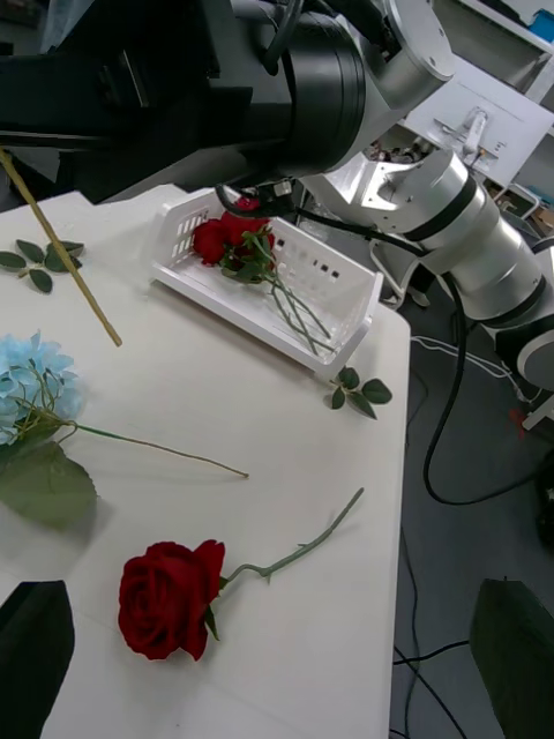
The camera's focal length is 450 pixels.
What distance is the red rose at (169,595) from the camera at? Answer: Maybe 0.33 m.
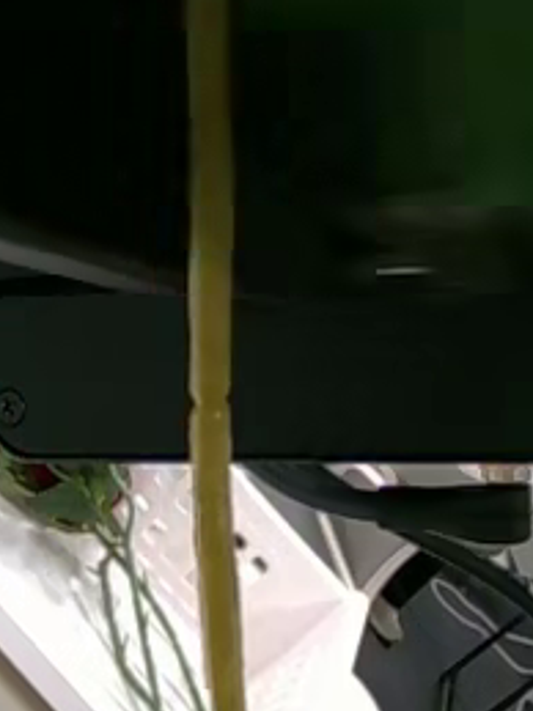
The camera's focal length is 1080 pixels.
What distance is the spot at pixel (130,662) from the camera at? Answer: Maybe 0.74 m.
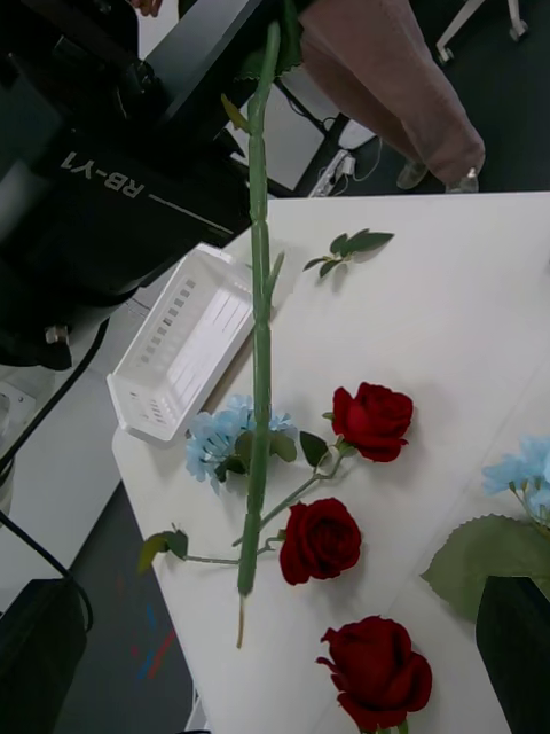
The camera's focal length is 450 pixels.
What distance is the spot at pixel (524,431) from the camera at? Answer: Maybe 0.40 m.
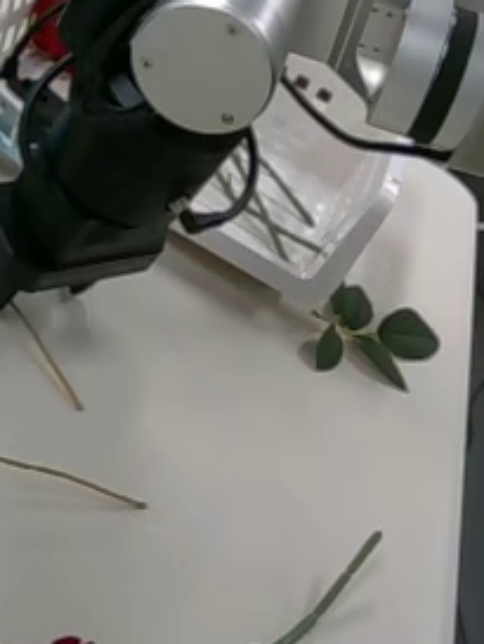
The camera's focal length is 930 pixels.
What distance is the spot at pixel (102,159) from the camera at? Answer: Maybe 0.46 m.
